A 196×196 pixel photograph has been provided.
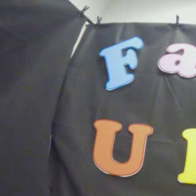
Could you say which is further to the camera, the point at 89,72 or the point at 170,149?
the point at 89,72

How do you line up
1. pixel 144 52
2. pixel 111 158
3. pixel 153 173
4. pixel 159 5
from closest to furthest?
pixel 153 173
pixel 111 158
pixel 144 52
pixel 159 5

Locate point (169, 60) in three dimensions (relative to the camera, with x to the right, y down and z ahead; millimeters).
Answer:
(401, -246, 1183)

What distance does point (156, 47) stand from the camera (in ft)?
4.19

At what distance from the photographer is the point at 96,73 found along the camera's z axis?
1374 mm

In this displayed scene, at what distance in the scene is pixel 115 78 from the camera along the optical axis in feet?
4.20

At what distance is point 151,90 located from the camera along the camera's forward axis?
1.16 m

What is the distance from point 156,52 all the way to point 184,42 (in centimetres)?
18.4

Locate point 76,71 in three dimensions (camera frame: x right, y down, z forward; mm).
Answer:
(-149, -184, 1379)

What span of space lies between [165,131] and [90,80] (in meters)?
0.59

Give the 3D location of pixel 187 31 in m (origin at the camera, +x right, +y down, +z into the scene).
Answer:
(0.516, -0.492, 1.231)

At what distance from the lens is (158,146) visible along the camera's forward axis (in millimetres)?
1010

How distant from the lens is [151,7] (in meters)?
2.05

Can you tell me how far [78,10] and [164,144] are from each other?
1132 mm

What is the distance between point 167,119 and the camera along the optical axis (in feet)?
3.44

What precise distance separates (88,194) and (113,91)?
657 mm

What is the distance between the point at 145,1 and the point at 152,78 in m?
1.46

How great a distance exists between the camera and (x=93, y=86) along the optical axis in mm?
1333

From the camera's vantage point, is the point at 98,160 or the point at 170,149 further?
the point at 98,160

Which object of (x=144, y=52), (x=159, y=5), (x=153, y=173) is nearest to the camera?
(x=153, y=173)

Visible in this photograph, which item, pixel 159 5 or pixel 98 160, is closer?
pixel 98 160

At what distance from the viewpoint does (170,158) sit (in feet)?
3.14

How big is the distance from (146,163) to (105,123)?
0.33 metres
